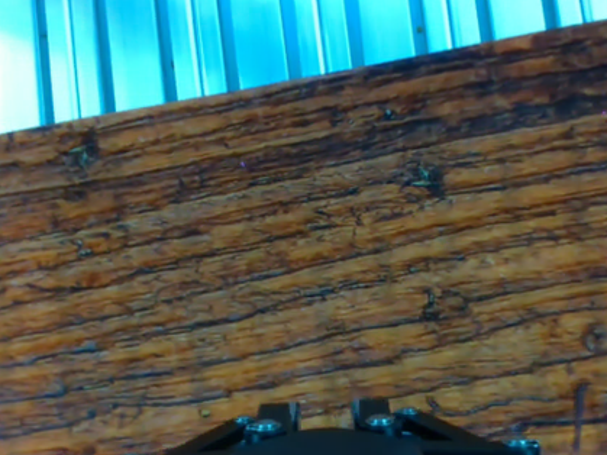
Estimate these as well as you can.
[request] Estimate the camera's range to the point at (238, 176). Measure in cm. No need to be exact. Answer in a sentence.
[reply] From the viewpoint of this photo, the point at (238, 176) is 40 cm away.
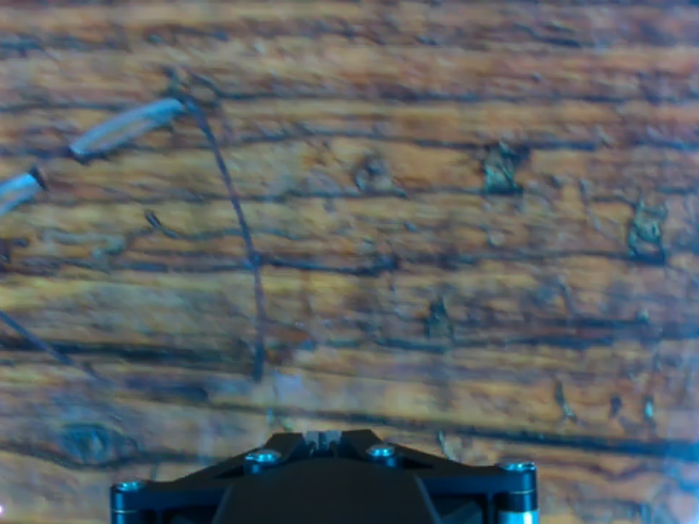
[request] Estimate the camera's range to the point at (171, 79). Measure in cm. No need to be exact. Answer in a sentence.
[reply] From the viewpoint of this photo, the point at (171, 79) is 29 cm away.
